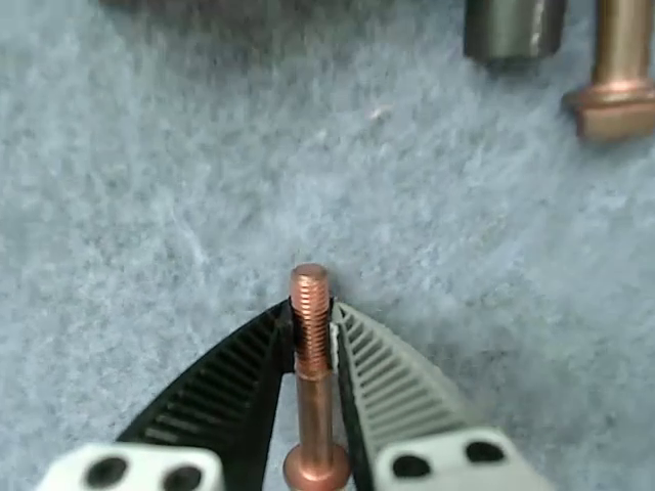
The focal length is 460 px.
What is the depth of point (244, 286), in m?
0.13
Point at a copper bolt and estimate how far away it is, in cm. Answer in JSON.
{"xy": [312, 349], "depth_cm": 12.0}
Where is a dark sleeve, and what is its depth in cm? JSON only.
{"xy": [514, 25], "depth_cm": 8.4}
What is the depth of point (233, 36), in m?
0.10
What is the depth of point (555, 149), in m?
0.11
